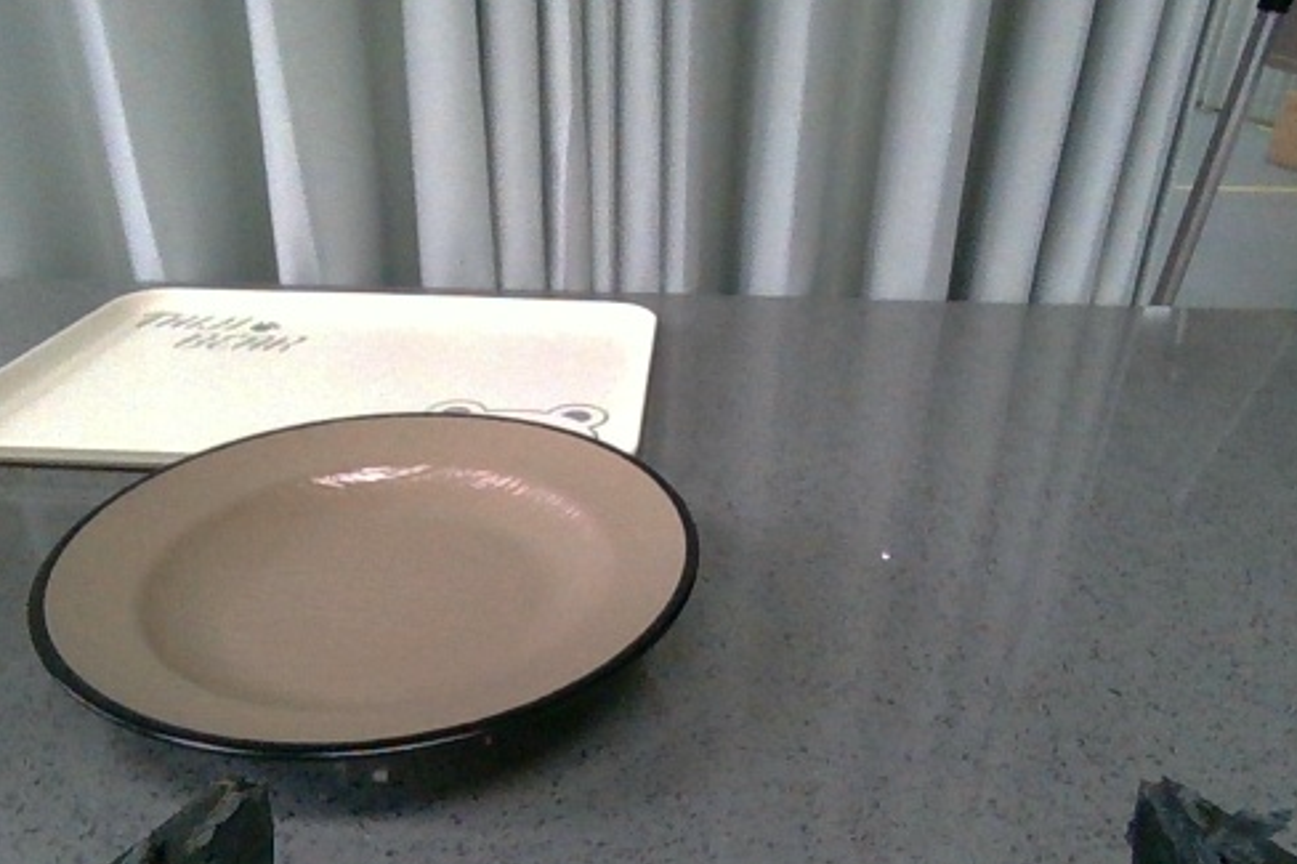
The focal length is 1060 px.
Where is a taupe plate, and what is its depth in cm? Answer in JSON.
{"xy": [370, 583], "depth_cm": 40.3}
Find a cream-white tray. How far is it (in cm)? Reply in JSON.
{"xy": [163, 373], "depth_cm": 65.0}
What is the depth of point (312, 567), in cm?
41.3
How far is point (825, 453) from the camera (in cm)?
55.7
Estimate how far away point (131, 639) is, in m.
0.338
